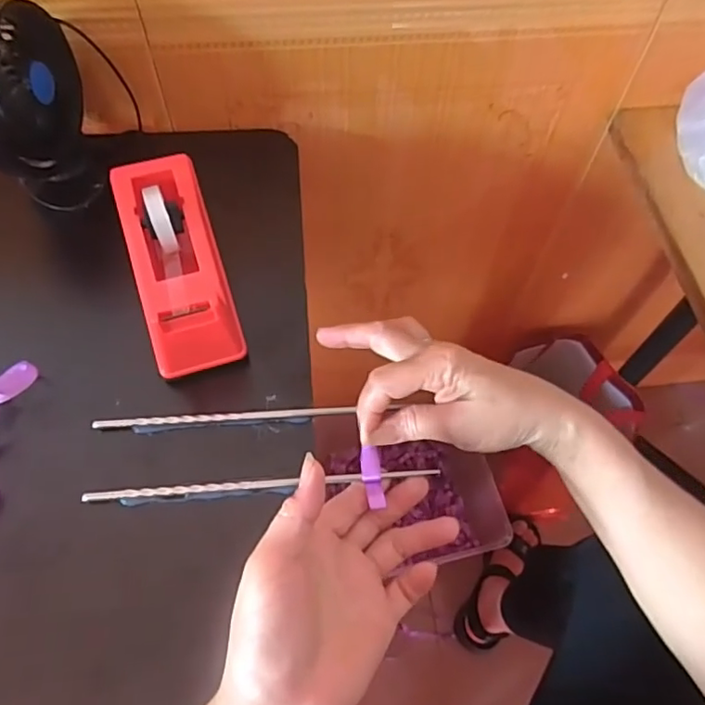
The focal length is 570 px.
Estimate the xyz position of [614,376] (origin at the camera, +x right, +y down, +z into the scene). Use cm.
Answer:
(44.1, 4.0, 96.1)

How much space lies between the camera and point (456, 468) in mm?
1132

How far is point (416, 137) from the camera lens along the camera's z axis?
604 millimetres

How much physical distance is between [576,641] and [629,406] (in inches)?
19.31

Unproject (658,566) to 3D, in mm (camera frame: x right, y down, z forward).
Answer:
(181, 126, 337)

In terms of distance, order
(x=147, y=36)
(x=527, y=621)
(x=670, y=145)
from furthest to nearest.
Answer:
1. (x=527, y=621)
2. (x=670, y=145)
3. (x=147, y=36)

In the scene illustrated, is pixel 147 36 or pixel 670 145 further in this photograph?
pixel 670 145

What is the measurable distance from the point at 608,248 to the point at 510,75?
14.36 inches

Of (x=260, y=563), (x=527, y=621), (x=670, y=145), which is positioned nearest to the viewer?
(x=260, y=563)

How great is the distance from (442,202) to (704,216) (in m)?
0.27

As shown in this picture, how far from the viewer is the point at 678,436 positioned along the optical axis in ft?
4.06

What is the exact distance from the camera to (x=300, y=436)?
15.09 inches

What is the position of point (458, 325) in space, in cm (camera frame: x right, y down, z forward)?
(17.5, -4.5, 94.2)

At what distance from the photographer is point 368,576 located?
33.0 cm

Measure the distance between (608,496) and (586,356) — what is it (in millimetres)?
698

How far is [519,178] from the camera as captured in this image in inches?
26.58

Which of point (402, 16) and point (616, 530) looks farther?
point (402, 16)

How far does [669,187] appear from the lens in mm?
543

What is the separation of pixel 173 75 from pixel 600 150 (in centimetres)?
46.3

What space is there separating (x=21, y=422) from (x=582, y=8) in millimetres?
568

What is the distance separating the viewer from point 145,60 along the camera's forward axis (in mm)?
502

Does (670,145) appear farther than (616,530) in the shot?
Yes

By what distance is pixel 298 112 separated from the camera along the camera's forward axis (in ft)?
1.84
